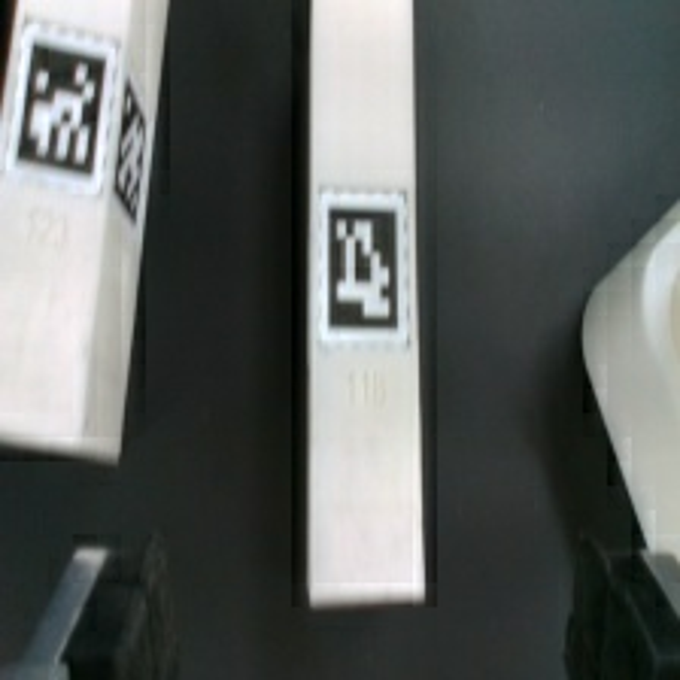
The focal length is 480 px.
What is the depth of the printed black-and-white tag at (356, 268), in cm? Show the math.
Physical span ≈ 2.3 cm
Edges: (323, 268), (405, 268)
Span in the image = 405 - 323 = 82 px
Distance from the camera = focal length * physical span / span in the image = 480 * 2.3 / 82 = 13.5 cm
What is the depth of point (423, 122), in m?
0.173
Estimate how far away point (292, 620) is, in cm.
15.0
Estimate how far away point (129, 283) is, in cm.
14.9
